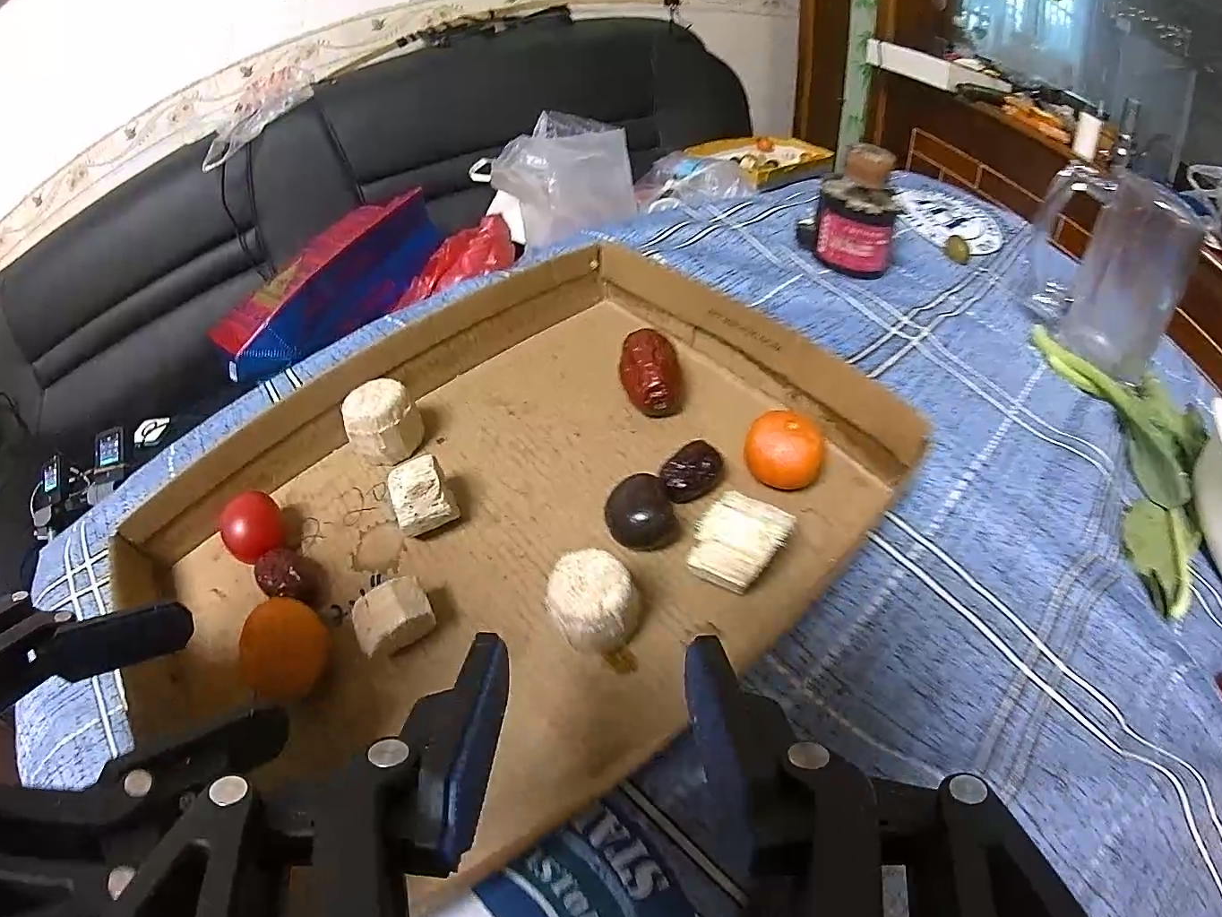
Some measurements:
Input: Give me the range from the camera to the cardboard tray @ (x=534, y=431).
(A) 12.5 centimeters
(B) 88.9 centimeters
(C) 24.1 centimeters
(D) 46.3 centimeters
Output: C
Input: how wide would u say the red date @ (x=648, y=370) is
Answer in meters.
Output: 0.027 meters
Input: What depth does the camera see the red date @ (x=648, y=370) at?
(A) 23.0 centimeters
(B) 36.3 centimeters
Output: A
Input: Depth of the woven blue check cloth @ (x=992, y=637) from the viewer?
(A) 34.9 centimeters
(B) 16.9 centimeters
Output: B
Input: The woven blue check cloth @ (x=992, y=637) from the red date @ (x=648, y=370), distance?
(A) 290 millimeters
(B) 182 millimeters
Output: B
